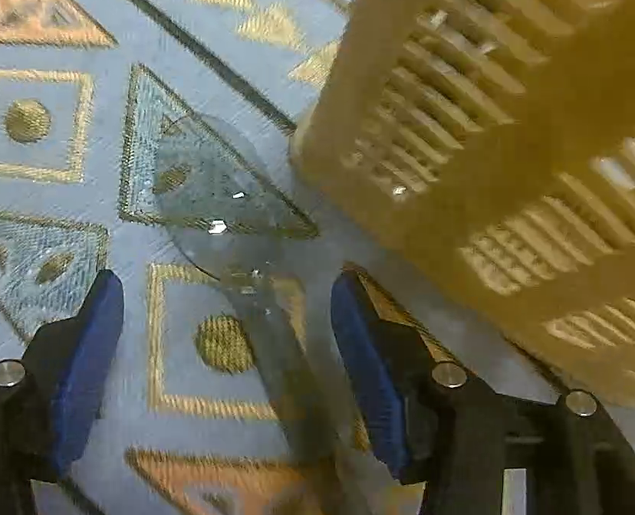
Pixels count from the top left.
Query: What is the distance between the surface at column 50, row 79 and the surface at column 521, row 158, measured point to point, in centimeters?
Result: I'd say 15.4 cm.
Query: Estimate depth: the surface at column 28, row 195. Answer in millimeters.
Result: Approximately 131 mm.
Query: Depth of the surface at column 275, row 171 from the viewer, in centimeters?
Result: The camera is 15.3 cm from the surface at column 275, row 171.
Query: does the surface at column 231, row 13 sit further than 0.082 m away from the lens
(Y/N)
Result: Y
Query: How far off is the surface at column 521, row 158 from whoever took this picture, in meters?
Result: Around 0.093 m.
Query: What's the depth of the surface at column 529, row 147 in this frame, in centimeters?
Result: The surface at column 529, row 147 sits about 8.9 cm away.
